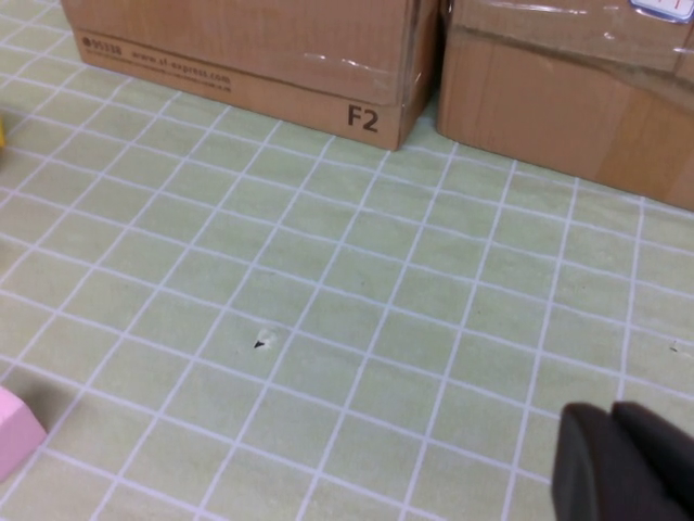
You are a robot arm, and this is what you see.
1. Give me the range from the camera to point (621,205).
Close to 19.5 inches.
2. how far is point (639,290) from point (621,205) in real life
3.2 inches or so.
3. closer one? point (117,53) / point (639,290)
The closer one is point (639,290).
